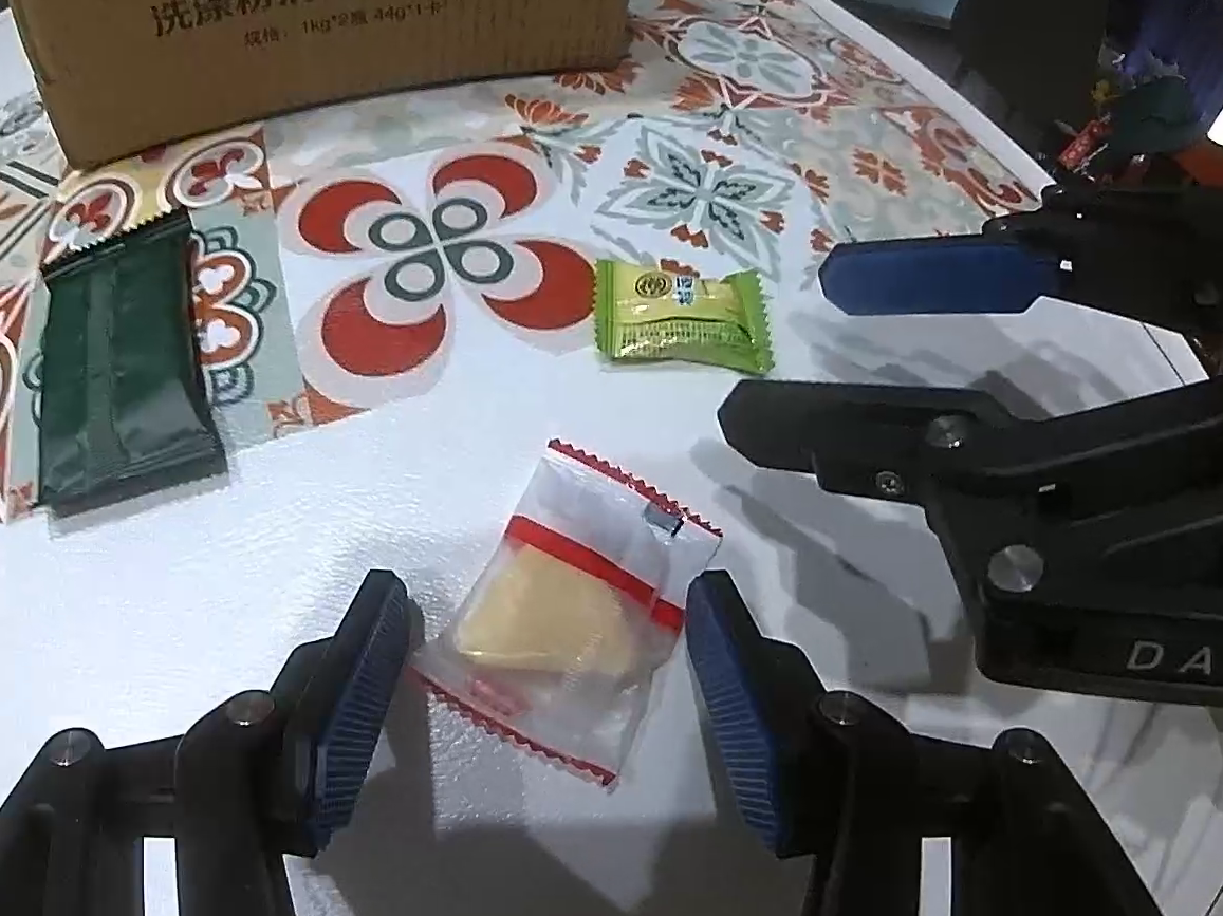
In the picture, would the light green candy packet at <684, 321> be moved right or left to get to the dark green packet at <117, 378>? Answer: left
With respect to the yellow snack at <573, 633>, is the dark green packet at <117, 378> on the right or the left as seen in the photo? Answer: left
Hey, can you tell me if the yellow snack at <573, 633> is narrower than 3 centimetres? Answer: No
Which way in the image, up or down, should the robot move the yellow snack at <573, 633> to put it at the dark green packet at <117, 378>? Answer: up
